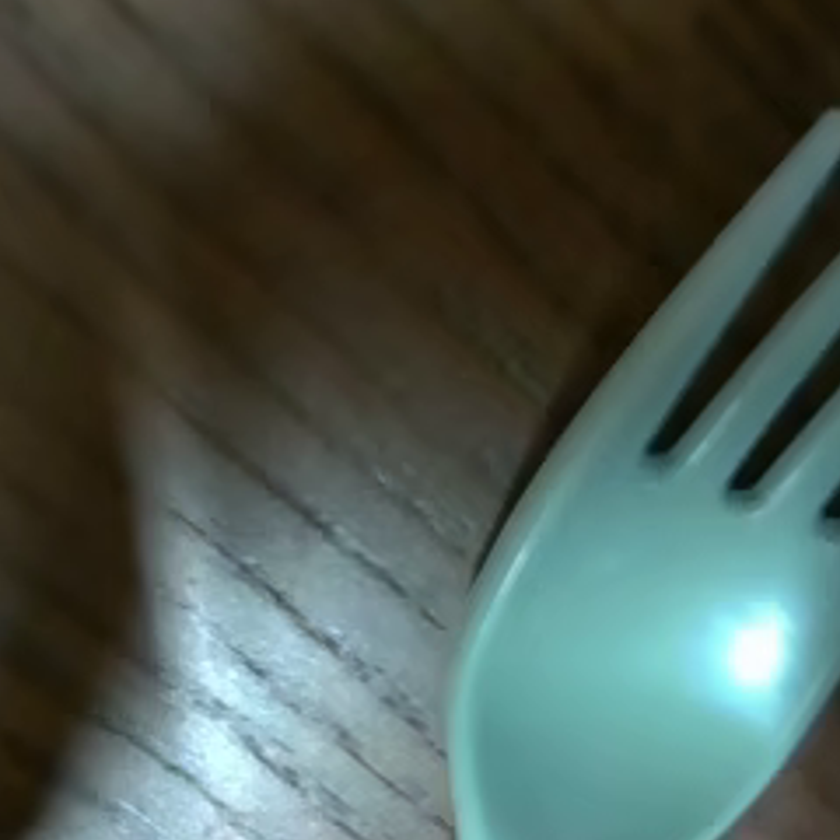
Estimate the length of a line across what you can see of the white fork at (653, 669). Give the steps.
Physical span ~ 2.6 cm
Endpoints: (492, 553), (782, 761)
Span in the image = sqrt((782 - 492)**2 + (761 - 553)**2) = 357 px
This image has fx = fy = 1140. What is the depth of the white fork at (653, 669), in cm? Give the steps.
Distance = focal length * physical span / span in the image = 1140 * 2.6 / 357 = 8.3 cm
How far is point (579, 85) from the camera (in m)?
0.066
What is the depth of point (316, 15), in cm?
6.5
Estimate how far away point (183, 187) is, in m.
0.070
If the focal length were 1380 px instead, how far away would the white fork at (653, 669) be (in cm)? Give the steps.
Distance = focal length * physical span / span in the image = 1380 * 2.6 / 357 = 10.1 cm
